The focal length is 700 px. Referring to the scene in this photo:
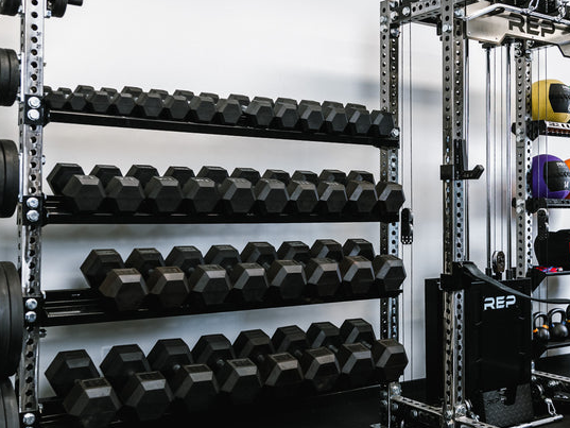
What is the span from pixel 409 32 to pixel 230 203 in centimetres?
186

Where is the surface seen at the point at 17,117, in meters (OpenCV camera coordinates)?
(-1.08, -0.39, 2.92)

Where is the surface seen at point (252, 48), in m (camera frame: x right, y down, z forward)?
(-0.16, -0.82, 3.47)

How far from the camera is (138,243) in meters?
3.16

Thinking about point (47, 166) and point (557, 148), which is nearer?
point (47, 166)

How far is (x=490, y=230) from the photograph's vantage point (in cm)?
373

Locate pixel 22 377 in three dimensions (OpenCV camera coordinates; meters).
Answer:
(-0.89, 0.56, 2.48)

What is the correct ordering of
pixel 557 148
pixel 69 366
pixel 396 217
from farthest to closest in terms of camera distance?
pixel 557 148 → pixel 396 217 → pixel 69 366

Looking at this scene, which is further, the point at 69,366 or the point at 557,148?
the point at 557,148

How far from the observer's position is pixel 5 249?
9.58 feet

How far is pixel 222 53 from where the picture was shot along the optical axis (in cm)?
339

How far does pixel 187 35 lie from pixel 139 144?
578 mm

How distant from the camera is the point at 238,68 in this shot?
3427 mm

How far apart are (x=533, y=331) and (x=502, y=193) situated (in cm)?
106

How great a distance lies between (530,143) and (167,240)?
1.98 m

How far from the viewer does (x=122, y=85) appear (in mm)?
3160

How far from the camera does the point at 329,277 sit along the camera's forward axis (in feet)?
9.43

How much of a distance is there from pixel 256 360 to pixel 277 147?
3.71 ft

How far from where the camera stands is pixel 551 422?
328cm

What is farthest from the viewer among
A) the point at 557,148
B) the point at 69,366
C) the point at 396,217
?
the point at 557,148

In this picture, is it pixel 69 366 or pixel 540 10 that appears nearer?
pixel 69 366

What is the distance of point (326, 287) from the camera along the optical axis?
2885mm

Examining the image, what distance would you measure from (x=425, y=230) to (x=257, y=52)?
142 cm
